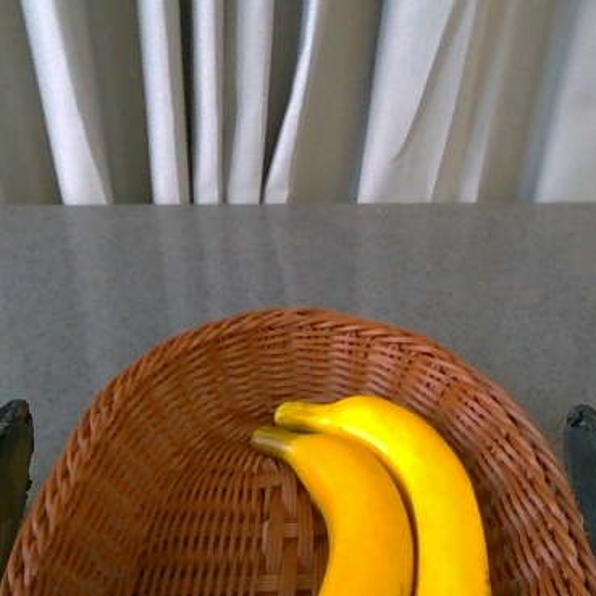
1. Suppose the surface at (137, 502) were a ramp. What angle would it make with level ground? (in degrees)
58°
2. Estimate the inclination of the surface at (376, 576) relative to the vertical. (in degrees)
83°
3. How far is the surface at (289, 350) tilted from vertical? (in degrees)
24°
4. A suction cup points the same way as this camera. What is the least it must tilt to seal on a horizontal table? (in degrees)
55°
